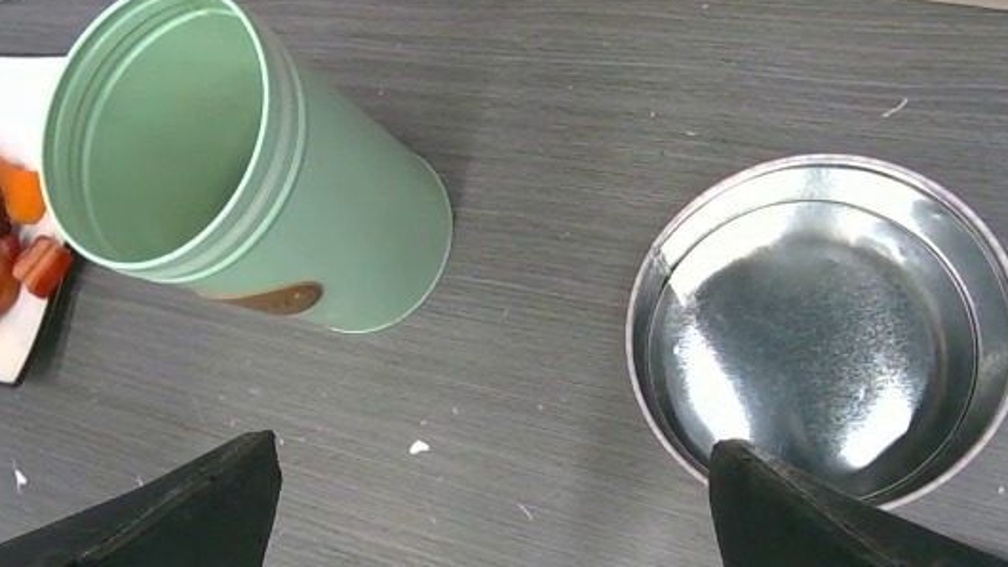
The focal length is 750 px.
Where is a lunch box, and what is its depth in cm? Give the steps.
Pixel: (229, 164)
Endpoints: (68, 53), (392, 324)
Apparent size = √((392 − 68)² + (324 − 53)²) = 422 px
Actual size ≈ 18.0 cm
Depth = focal length × actual size ÷ apparent size = 750 × 18.0 ÷ 422 = 32.0 cm
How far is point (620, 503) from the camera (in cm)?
34.7
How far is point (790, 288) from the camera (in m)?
0.328
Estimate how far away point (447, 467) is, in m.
0.377
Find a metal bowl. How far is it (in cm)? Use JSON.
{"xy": [826, 326], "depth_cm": 32.1}
